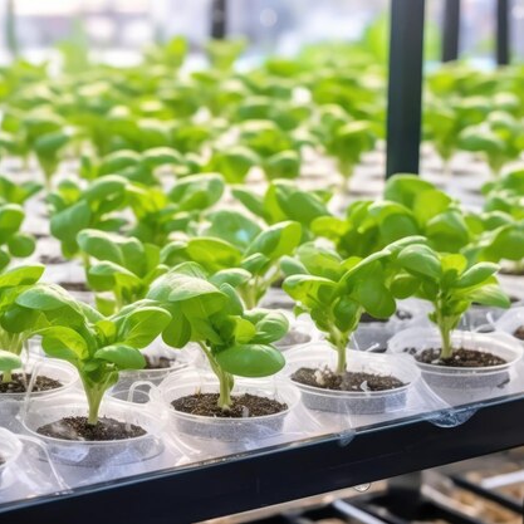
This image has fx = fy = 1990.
What depth does the camera see the plant stem at (221, 377) at?
1. 23.0 centimetres
2. 91.9 centimetres
3. 46.0 centimetres
4. 11.5 centimetres
2. 91.9 centimetres
How far does the camera sit from the seedling at (91, 337)?
1. 279.9 centimetres
2. 86.8 centimetres
3. 155.9 centimetres
2. 86.8 centimetres
Please verify whether the lens is less than 50 centimetres from the point at (493, 356).
1. Yes
2. No
2. No
The point at (454, 432): less than 70 centimetres from camera?
1. Yes
2. No
2. No
depth from camera for the point at (351, 405)
1. 199.7 centimetres
2. 137.2 centimetres
3. 94.3 centimetres
4. 64.8 centimetres
3. 94.3 centimetres
How far is the point at (483, 383) from where the picture was taken?
1. 98.1 centimetres
2. 162.1 centimetres
3. 36.0 centimetres
4. 59.4 centimetres
1. 98.1 centimetres
